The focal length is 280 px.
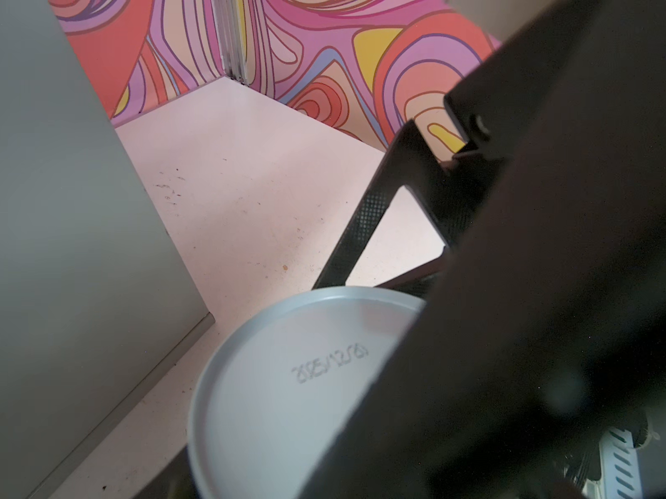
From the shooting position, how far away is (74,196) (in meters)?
0.15

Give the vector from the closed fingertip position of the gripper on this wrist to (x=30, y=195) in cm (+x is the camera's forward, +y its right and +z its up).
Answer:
(4.1, -14.1, 7.2)

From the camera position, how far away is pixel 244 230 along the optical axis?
407 millimetres

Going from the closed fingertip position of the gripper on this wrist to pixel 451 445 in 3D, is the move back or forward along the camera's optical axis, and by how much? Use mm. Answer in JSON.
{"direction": "back", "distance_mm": 69}

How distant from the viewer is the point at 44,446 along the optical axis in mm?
217

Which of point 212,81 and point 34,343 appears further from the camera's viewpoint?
point 212,81

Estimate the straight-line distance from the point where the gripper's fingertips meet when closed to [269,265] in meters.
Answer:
0.30

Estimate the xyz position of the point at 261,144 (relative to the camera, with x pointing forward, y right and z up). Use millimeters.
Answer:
(522, -129, 181)

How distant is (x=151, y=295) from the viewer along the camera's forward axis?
0.751 ft

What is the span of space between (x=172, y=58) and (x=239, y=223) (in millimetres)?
389

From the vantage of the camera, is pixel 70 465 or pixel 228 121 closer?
pixel 70 465

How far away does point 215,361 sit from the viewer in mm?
76

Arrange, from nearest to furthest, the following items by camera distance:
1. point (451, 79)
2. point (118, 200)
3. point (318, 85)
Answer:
point (118, 200) → point (451, 79) → point (318, 85)

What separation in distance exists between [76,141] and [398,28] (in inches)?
19.36

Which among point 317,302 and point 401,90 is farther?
point 401,90

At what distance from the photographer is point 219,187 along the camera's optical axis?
0.45 m

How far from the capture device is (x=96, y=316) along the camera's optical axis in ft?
0.65

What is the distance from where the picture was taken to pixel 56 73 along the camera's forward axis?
0.12m

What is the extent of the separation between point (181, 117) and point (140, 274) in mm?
434

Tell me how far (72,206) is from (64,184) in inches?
0.46

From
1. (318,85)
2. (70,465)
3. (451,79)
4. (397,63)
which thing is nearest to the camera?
(70,465)

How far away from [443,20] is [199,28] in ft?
1.58

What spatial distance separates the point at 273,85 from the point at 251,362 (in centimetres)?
72.3

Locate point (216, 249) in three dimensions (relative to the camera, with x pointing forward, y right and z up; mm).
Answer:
(386, -153, 0)

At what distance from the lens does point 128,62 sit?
50.9 centimetres

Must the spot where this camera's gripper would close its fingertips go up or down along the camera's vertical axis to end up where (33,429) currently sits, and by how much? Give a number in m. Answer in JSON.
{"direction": "down", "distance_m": 0.060}

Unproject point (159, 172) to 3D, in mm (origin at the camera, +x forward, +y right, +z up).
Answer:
(454, -265, 112)
